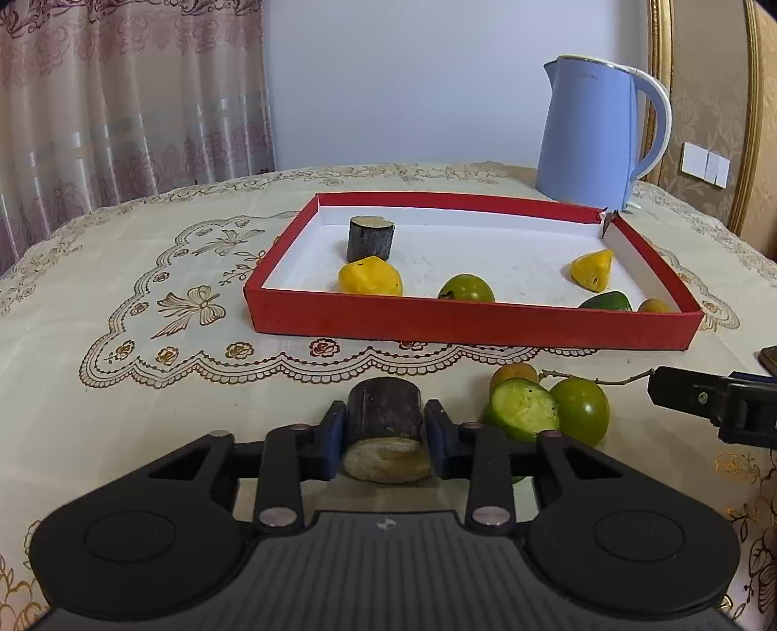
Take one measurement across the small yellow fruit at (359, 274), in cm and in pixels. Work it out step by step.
Real size ≈ 4.1 cm
Edges: (338, 274), (400, 276)
Apparent size = √((400 − 338)² + (276 − 274)²) = 62 px
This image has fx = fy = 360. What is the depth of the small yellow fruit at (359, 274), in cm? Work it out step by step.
Depth = focal length × real size ÷ apparent size = 360 × 4.1 ÷ 62 = 23.8 cm
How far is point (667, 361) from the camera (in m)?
0.193
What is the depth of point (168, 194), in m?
0.529
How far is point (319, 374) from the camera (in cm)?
19.5
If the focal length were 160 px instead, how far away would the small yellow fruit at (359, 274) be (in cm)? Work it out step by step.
Depth = focal length × real size ÷ apparent size = 160 × 4.1 ÷ 62 = 10.6 cm
